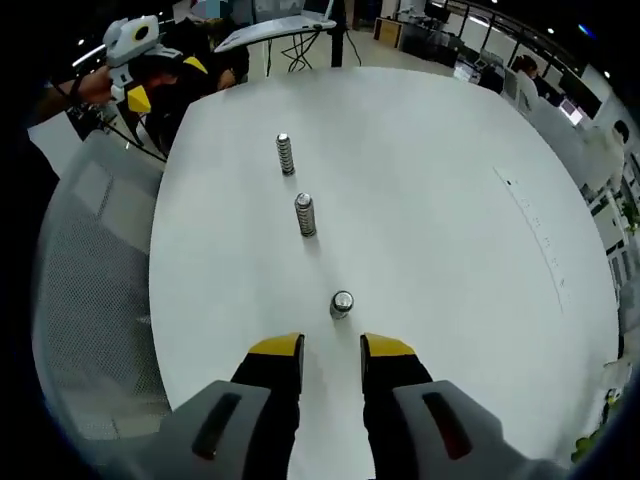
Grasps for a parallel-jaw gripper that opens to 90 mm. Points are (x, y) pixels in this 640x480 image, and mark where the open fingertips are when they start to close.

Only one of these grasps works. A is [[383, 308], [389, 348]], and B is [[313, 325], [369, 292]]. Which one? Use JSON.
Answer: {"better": "B", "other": "misses"}

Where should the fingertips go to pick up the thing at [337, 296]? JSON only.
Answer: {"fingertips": [[320, 295], [360, 316]]}

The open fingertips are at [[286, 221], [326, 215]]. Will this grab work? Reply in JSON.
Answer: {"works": true}

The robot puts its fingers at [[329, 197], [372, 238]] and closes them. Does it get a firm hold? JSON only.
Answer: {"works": false, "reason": "misses"}

